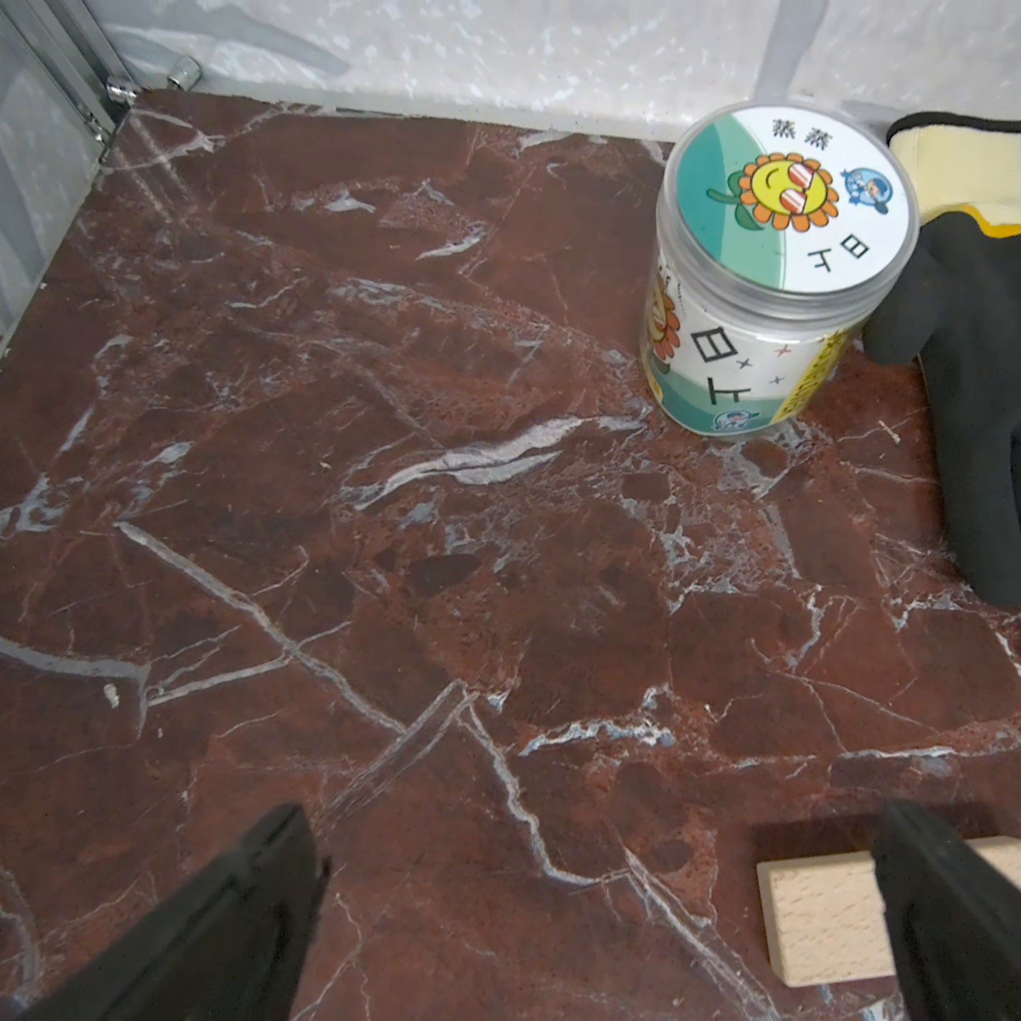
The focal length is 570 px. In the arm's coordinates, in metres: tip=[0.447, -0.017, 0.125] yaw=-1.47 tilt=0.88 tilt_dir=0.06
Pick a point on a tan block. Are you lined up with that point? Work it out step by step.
Tan block: at (821, 895)
Spot straight below the gripper: (578, 802)
Gap right in the image ~ 0.076 m
Gap up in the image ~ -0.024 m
Image right, in the arm's axes = (cos(yaw), sin(yaw)) = (cos(-1.47), sin(-1.47)) = (0.101, -0.995)
Image up, in the arm's axes = (-sin(yaw), cos(yaw)) = (0.995, 0.101)
Move = gap right * image right + gap up * image up = 0.076 * (0.101, -0.995) + (-0.024) * (0.995, 0.101) = (-0.016, -0.078) m
Goal = tip + move = (0.447, -0.017) + (-0.016, -0.078) = (0.431, -0.095) m
Length of the move = sqrt((-0.016)**2 + (-0.078)**2) = 0.080 m
Lined up (within 0.02 m)? 0.080 >= 0.02, so no
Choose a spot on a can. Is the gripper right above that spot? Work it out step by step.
Can: at (787, 221)
Spot straight below the gripper: (578, 802)
Gap right in the image ~ 0.062 m
Gap up in the image ~ 0.159 m
Image right, in the arm's axes = (cos(yaw), sin(yaw)) = (cos(-1.47), sin(-1.47)) = (0.101, -0.995)
Image up, in the arm's axes = (-sin(yaw), cos(yaw)) = (0.995, 0.101)
Move = gap right * image right + gap up * image up = 0.062 * (0.101, -0.995) + 0.159 * (0.995, 0.101) = (0.164, -0.046) m
Goal = tip + move = (0.447, -0.017) + (0.164, -0.046) = (0.611, -0.063) m
Length of the move = sqrt(0.164**2 + (-0.046)**2) = 0.170 m
Lined up (within 0.02 m)? 0.170 >= 0.02, so no
